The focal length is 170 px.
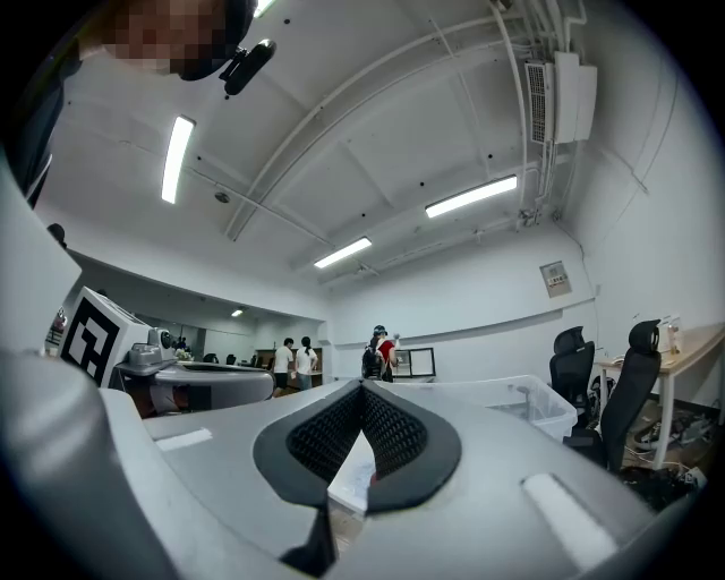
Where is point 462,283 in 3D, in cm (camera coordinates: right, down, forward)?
(182.5, -20.7, 287.9)

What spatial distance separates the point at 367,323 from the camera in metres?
3.937

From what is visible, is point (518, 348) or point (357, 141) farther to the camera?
point (518, 348)

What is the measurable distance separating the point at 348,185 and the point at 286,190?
910mm

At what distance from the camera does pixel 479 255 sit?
9.077 feet

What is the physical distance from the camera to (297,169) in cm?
181.7

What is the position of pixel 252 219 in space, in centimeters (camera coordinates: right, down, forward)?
(-191.8, -131.3, 252.1)

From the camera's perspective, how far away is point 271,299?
3.418 m

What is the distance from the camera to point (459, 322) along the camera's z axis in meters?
2.799

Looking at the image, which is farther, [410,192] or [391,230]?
[391,230]

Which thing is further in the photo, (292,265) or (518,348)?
(292,265)

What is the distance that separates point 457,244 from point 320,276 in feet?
11.356

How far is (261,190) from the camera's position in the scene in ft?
7.034

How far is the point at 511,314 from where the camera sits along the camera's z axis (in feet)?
7.529

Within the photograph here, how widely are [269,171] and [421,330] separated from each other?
11.914 feet

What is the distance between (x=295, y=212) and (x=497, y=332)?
3.981m

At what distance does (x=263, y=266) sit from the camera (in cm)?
341.7
